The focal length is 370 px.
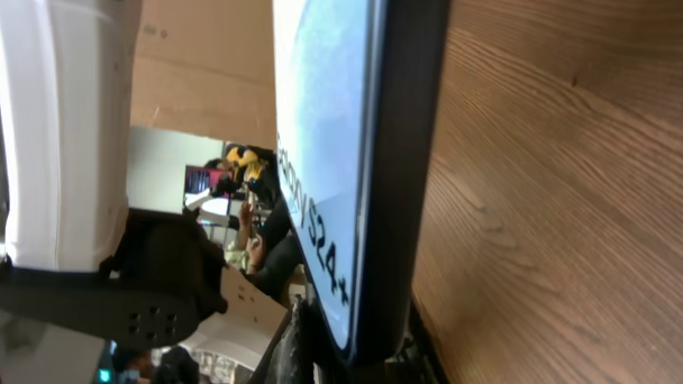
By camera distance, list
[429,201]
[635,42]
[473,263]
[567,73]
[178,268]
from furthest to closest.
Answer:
[429,201], [473,263], [567,73], [635,42], [178,268]

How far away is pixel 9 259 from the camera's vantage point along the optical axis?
0.736 ft

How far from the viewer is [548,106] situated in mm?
378

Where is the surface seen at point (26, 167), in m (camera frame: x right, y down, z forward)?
(-0.175, -0.013, 0.197)

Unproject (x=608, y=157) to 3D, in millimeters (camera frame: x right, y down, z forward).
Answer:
(230, -30, 315)

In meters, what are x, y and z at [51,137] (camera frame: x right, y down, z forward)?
(-0.157, -0.030, 0.192)

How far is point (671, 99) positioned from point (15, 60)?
421 mm

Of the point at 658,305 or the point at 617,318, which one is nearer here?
the point at 658,305

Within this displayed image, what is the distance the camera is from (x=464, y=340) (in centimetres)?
44.5

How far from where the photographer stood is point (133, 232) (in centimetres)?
26.7

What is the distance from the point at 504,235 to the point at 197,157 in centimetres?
366.0

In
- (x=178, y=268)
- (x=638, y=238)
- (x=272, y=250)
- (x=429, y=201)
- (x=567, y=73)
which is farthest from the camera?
(x=272, y=250)

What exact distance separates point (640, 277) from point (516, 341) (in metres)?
0.139

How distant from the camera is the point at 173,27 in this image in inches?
26.98

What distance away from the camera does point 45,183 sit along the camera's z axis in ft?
0.666

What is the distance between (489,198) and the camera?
1.445 feet

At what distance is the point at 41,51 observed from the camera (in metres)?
0.172

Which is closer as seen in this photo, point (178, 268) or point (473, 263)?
point (178, 268)

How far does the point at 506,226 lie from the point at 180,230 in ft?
1.102

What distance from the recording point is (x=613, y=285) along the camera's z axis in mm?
296

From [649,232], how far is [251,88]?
700mm

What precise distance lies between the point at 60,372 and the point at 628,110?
5245mm

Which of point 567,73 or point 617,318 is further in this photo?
point 567,73
